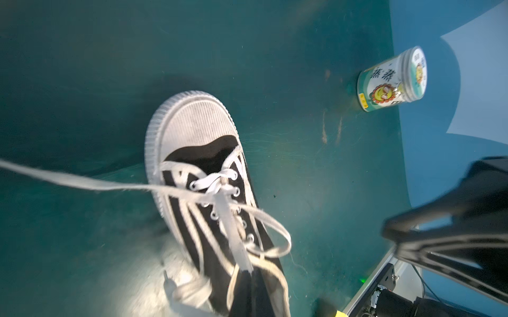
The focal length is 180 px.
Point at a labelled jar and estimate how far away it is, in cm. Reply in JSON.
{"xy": [393, 79], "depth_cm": 30.9}
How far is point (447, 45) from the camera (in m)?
0.40
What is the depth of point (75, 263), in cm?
14.7
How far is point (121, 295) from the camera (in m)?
0.17
